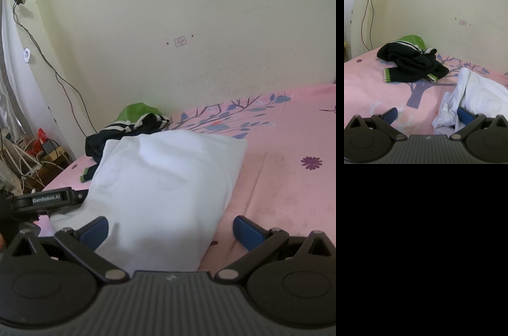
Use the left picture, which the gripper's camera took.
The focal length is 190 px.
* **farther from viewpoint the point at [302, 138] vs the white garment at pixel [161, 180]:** point at [302, 138]
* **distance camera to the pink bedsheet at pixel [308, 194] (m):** 0.140
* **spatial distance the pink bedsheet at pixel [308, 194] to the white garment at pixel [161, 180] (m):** 0.133
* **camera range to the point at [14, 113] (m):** 0.797
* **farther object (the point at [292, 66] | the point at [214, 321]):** point at [292, 66]
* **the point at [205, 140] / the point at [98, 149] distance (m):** 0.313
